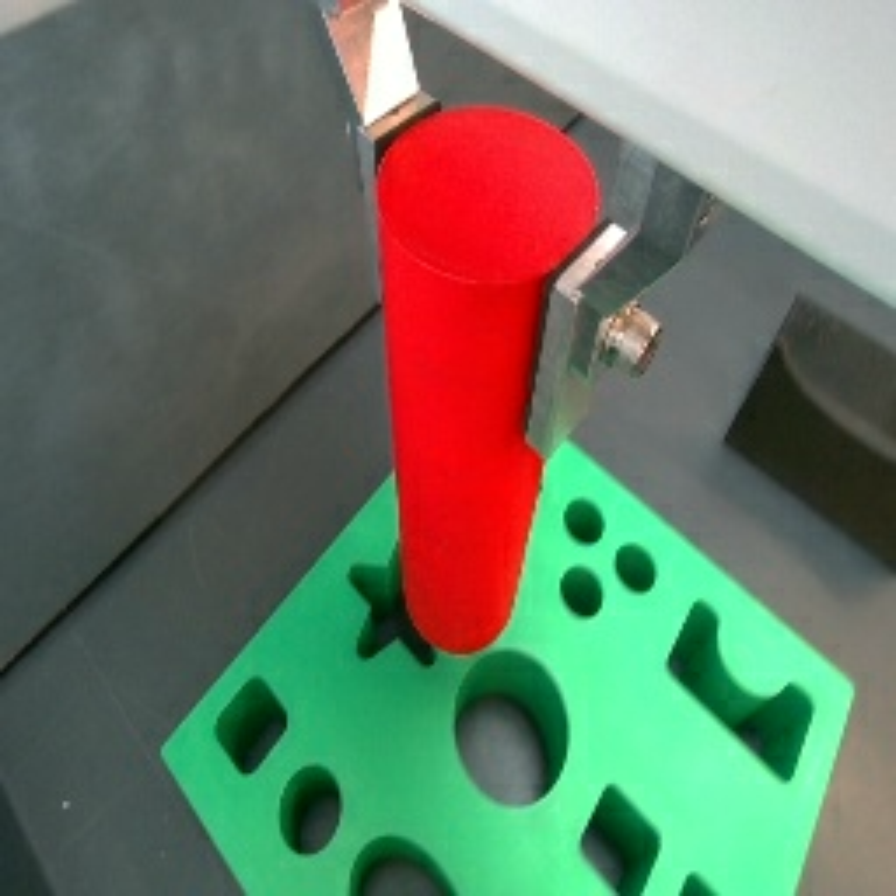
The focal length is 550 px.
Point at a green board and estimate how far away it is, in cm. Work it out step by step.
Position in the image: (691, 740)
Endpoints: (229, 670), (834, 670)
Span in pixels = 834 - 229 = 605 px
Actual span: about 28.8 cm
Depth = focal length * actual span / span in pixels = 550 * 28.8 / 605 = 26.2 cm
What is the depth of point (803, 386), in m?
0.328
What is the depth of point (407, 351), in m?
0.128
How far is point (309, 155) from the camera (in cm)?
39.2
